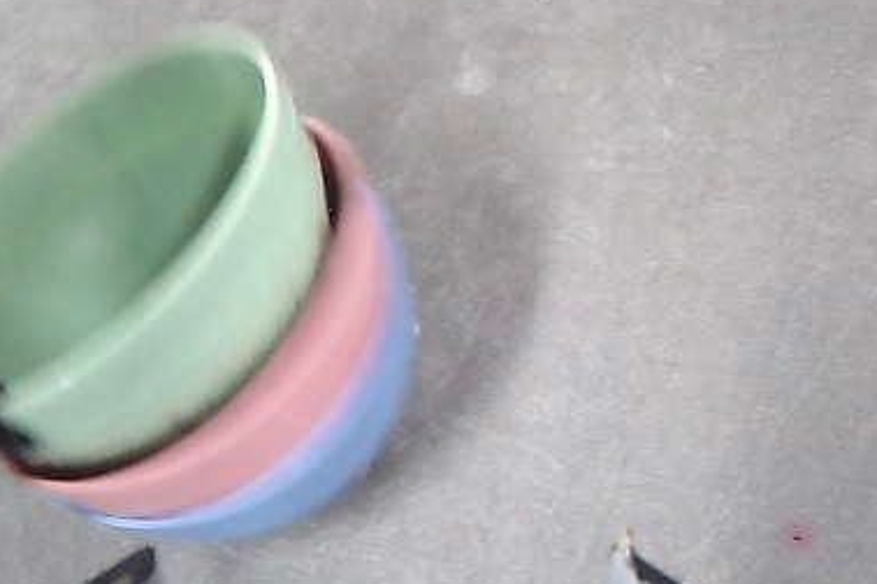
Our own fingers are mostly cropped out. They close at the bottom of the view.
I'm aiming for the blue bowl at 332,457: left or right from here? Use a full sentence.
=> To bring the tool in line with the blue bowl at 332,457, nudge it left.
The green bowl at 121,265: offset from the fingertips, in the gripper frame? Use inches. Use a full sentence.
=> Move the gripper 3.6 inches to the left, 1.0 inches down and 9.5 inches forward.
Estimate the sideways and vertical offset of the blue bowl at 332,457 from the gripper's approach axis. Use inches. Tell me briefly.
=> Move 0.6 inches to the left and 2.4 inches down.
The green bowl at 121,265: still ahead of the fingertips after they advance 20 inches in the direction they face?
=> no
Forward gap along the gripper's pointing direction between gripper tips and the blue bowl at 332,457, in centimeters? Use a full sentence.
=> The forward offset of the blue bowl at 332,457 from the gripper's fingertips along the tool axis is 15.8 centimeters.
